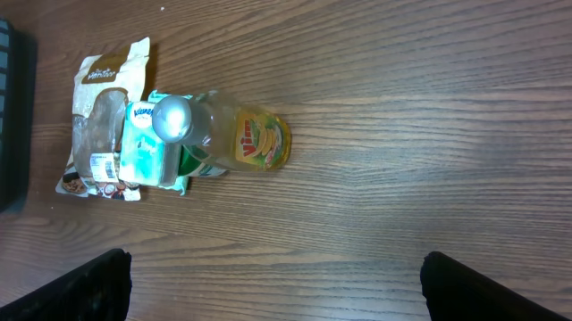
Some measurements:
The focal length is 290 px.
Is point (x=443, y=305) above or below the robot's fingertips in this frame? below
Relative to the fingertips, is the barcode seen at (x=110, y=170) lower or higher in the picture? higher
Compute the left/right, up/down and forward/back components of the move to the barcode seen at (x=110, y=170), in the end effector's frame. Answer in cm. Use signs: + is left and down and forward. (23.1, 10.1, 26.7)
